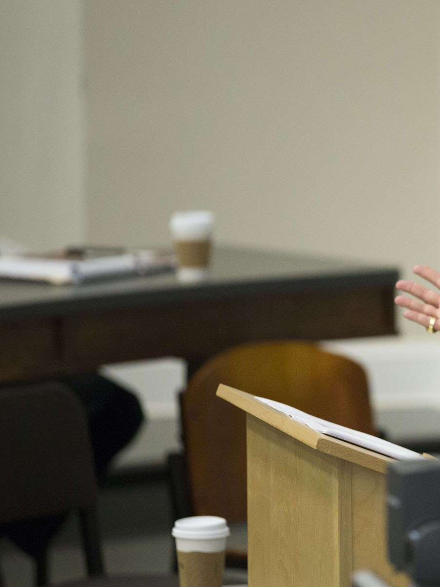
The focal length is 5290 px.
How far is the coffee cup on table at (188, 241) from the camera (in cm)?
917.4
